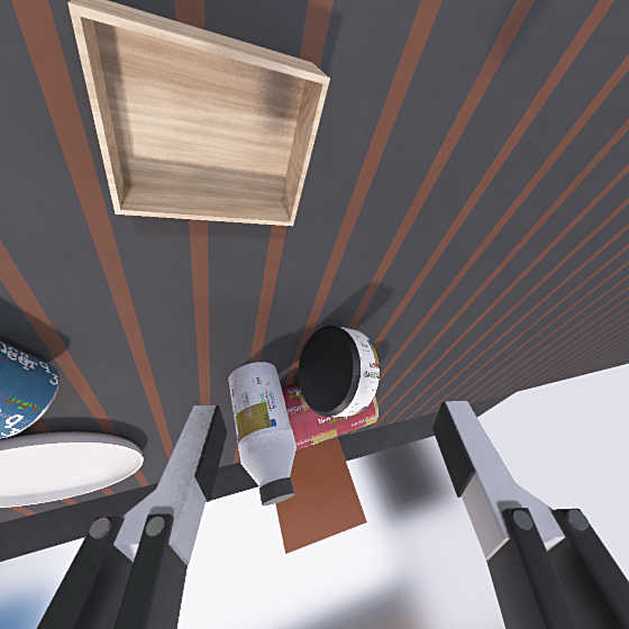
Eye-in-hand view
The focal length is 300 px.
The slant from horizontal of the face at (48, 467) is 0°.
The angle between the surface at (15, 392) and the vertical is 30°.
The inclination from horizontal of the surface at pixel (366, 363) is 66°.
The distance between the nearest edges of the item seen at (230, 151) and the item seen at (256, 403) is 0.183 meters.
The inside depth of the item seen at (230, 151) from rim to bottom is 0.023 meters.
